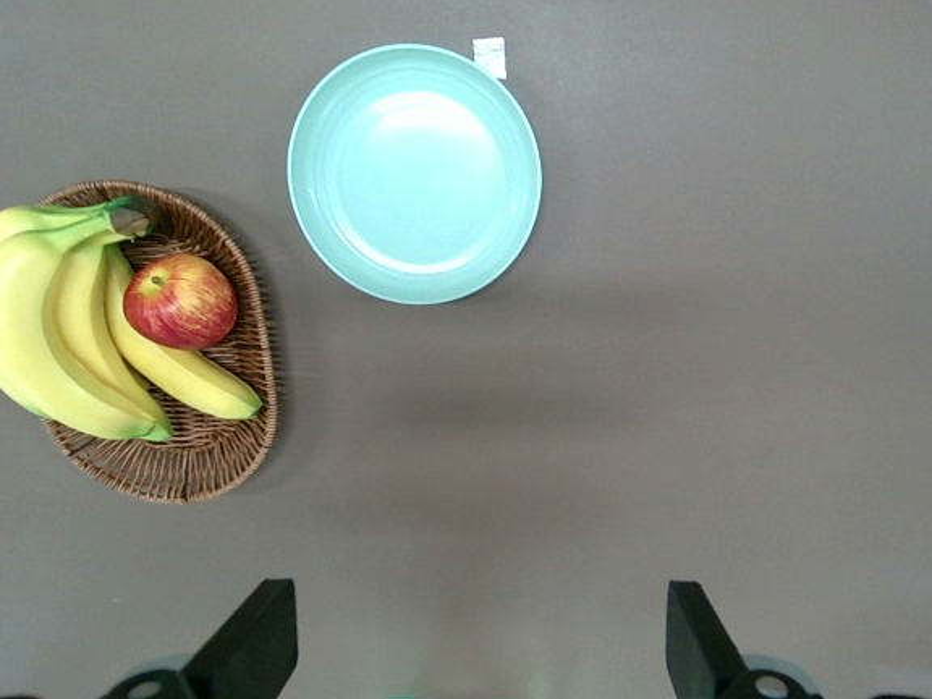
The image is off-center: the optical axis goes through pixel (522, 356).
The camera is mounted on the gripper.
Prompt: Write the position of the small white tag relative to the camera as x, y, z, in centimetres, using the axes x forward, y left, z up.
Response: 48.7, 2.5, 23.3

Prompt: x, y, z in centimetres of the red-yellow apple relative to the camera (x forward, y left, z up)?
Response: 46.2, 25.5, 4.1

